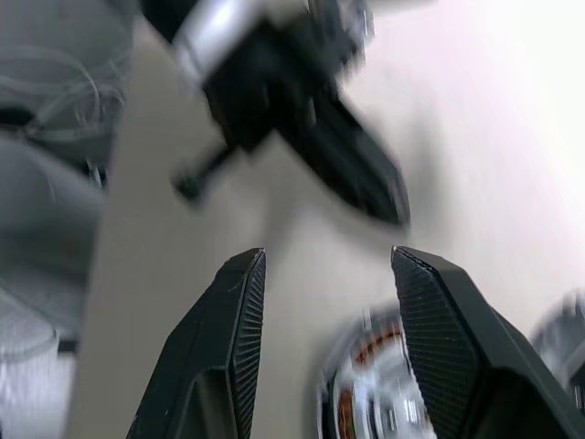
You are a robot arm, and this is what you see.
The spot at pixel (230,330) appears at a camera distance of 6.5 cm.
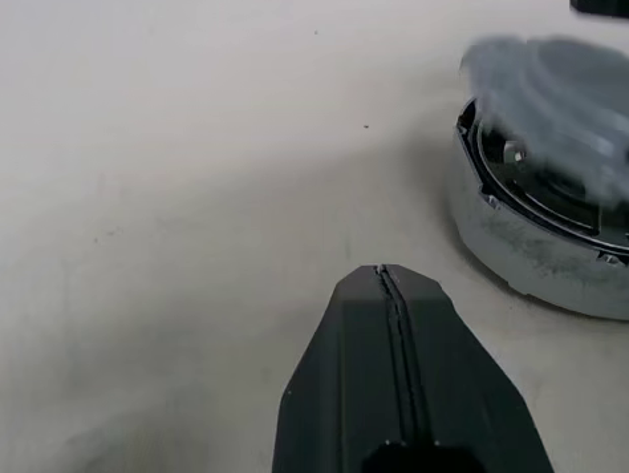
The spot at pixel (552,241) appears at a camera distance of 13.0 cm.
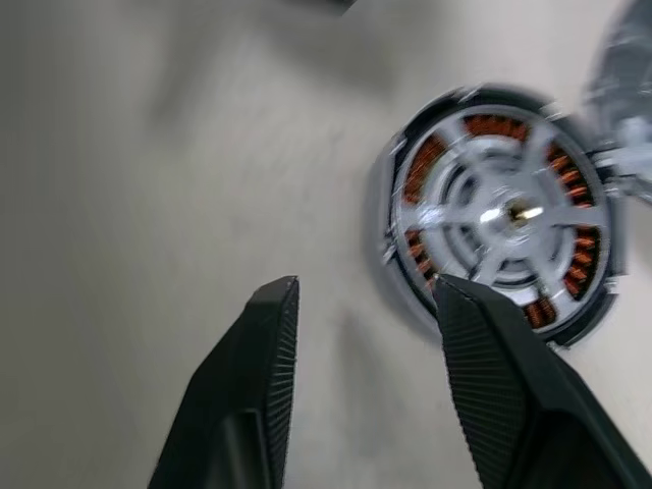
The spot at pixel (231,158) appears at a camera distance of 14.3 cm.
